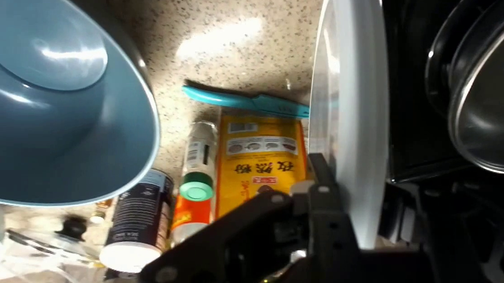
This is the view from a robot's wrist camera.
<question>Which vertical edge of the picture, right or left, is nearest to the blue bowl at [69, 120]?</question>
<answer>left</answer>
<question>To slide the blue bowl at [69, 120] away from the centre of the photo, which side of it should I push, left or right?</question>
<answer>right</answer>
